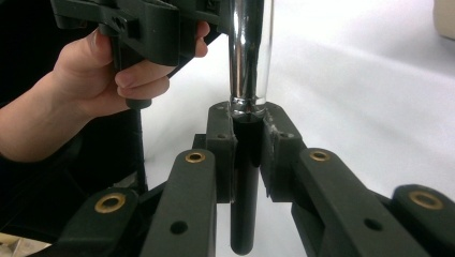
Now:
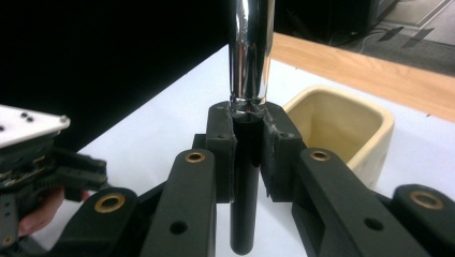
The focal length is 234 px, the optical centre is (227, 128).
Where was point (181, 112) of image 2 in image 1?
[275, 16]
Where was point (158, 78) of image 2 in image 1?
hidden
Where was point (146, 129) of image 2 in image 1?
hidden
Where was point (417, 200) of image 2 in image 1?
on the gripper
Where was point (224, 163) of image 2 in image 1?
on the gripper
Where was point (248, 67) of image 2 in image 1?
moved
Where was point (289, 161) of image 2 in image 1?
on the gripper
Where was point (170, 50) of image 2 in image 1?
out of view
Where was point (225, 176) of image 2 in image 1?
on the gripper
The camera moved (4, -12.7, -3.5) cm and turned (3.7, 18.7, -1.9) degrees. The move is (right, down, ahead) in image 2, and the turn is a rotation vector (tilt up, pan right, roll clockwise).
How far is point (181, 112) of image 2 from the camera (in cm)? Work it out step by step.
In image 1: (275, 16)
Lens distortion: small
With the camera's turn undone = (275, 16) rotated by (-3.7, -18.7, 1.9) degrees = (201, 36)
Parallax in y = 36 − 112 = -76 px
Pixels from centre = 36 − 128 = -92 px
Depth = (focal length × move down − pixels from centre × move ahead) ÷ parallax = (234 × (-12.7) − (-92) × (-3.5)) ÷ (-76) = (-2971.8 − 322) ÷ (-76) = -3293.8 ÷ (-76) = 43.3 cm
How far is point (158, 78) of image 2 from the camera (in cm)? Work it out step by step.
In image 1: hidden, so can't triangulate
Estimated depth ≈ 64.9 cm
